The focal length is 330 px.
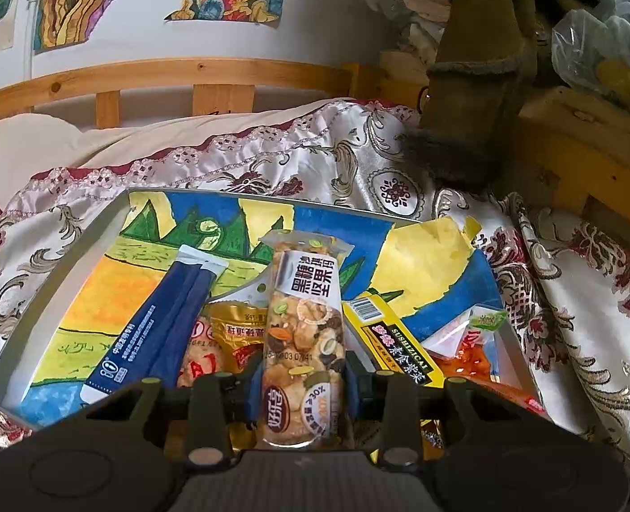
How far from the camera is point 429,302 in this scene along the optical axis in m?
0.283

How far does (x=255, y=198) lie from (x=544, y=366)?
308mm

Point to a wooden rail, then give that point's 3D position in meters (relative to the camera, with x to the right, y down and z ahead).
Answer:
(167, 76), at (-0.269, -0.340, 0.511)

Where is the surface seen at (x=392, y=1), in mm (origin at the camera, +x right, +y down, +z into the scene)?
(136, -441, 437)

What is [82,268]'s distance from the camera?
0.236 meters

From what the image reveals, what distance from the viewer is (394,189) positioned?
39.8 centimetres

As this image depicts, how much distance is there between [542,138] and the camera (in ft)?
1.125

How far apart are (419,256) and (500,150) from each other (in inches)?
7.67

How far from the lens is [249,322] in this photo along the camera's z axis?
0.624 ft

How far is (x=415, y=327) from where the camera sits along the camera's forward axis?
0.254 metres

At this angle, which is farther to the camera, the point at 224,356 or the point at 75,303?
the point at 75,303

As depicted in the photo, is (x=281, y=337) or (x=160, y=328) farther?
(x=160, y=328)

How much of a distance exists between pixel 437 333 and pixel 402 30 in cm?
53.3

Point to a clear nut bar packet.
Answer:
[305, 327]

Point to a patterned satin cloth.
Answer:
[593, 327]

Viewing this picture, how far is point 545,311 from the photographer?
24.0 cm

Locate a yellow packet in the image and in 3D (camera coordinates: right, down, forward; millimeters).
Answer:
(396, 350), at (49, 56, 190)

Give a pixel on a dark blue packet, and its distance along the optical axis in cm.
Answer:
[163,323], 17.9 cm

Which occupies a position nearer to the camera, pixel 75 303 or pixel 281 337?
pixel 281 337

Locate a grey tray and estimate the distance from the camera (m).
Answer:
[55, 273], 0.202 m

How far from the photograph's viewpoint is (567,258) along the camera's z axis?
25.5 centimetres

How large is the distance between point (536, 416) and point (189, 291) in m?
0.208

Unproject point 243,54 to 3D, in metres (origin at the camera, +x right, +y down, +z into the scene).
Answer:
(-0.143, -0.423, 0.592)
